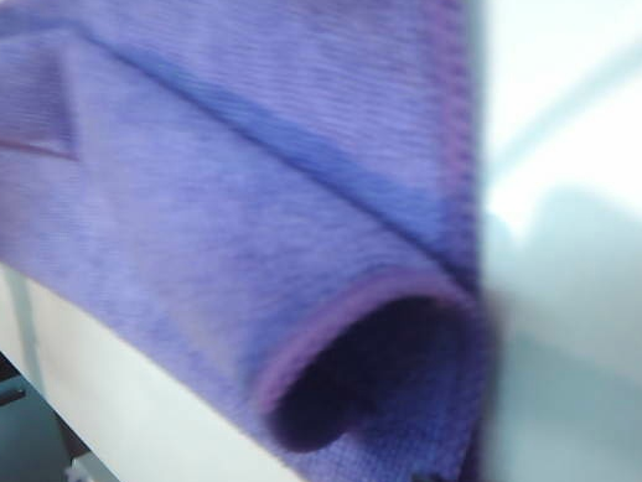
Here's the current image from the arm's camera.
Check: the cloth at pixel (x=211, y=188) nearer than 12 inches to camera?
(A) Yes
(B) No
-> (A) Yes
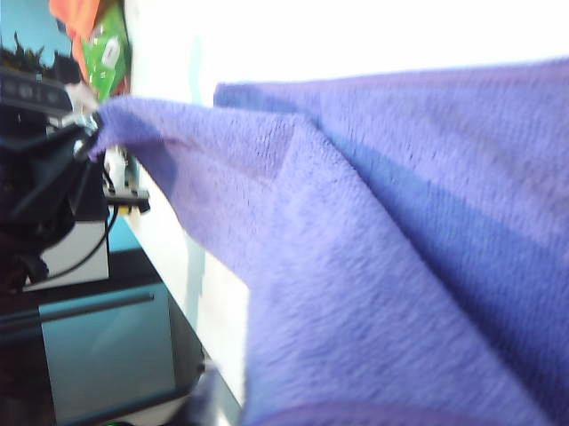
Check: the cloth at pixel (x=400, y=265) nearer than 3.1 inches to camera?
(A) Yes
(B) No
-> (B) No
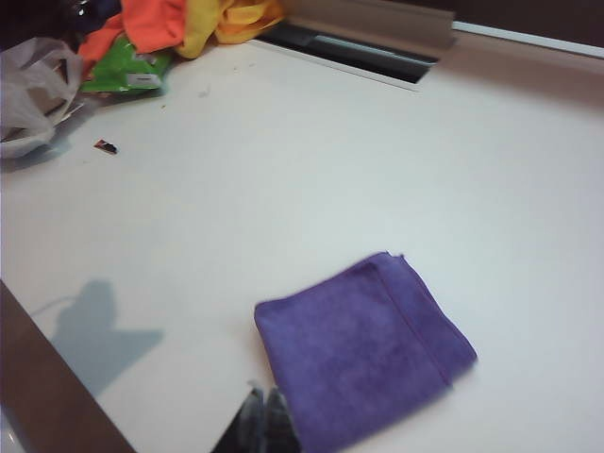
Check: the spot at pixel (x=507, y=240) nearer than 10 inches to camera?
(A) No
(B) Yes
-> (A) No
